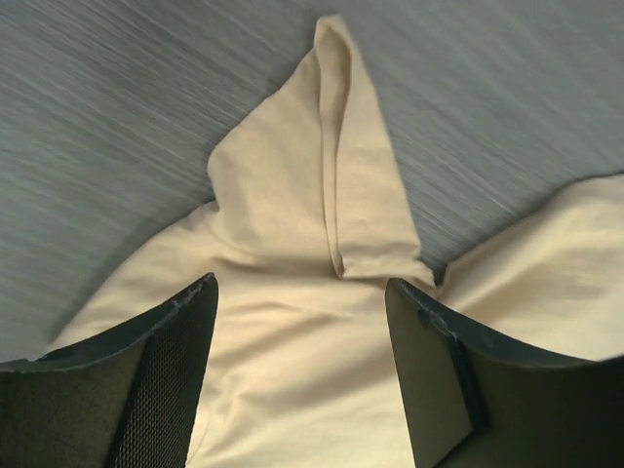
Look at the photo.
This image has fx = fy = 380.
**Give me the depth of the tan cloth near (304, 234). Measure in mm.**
275mm.

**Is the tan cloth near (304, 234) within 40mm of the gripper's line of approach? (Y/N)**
N.

